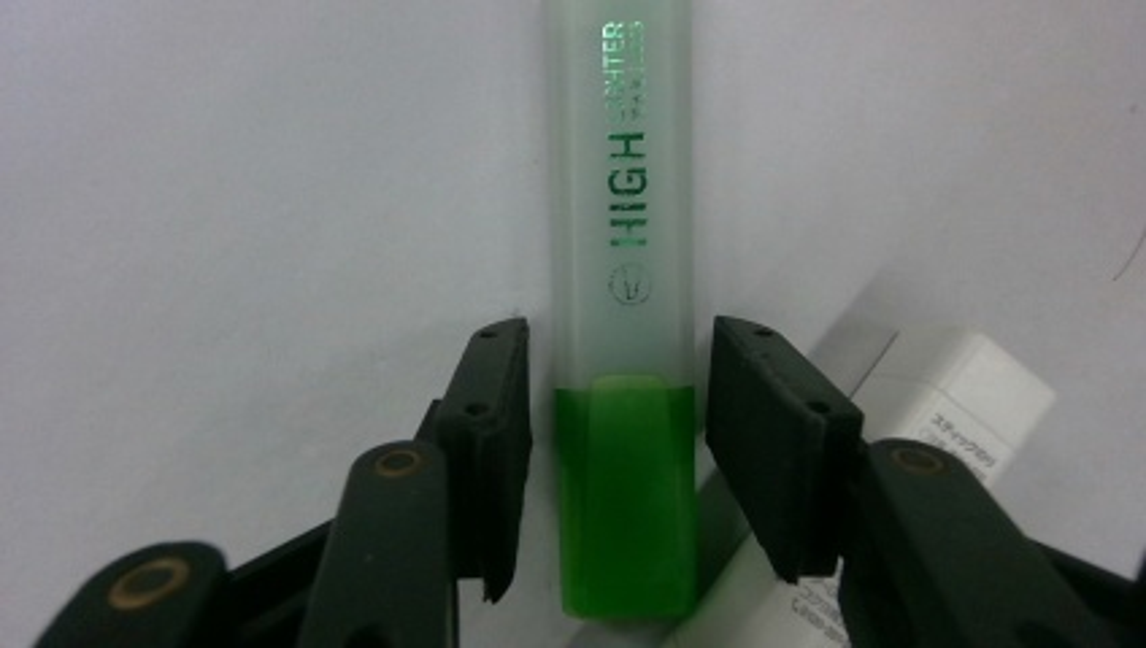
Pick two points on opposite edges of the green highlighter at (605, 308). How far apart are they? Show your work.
Real size ≈ 2.3 cm
Opposite edges: (558, 309), (690, 308)
Size in the image = sqrt((690 - 558)^2 + (309 - 308)^2) = 132 px
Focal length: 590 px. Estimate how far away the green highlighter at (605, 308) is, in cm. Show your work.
Depth = focal length * real size / size in the image = 590 * 2.3 / 132 = 10.3 cm
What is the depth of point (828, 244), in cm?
11.0
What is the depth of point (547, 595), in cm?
11.0
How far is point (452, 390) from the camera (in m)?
0.075
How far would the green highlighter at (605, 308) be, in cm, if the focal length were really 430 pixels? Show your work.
Depth = focal length * real size / size in the image = 430 * 2.3 / 132 = 7.5 cm
